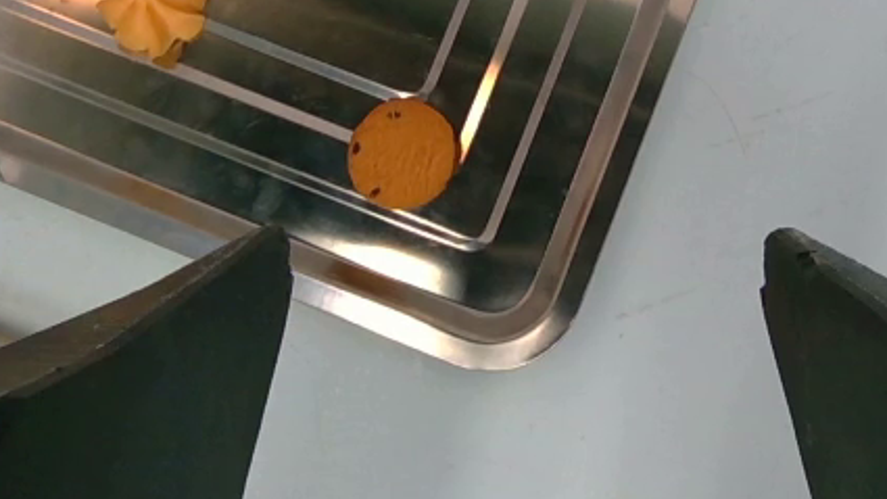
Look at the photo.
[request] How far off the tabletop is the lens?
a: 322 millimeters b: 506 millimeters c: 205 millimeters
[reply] a: 322 millimeters
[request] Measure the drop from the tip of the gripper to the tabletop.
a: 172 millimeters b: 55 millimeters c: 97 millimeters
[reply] a: 172 millimeters
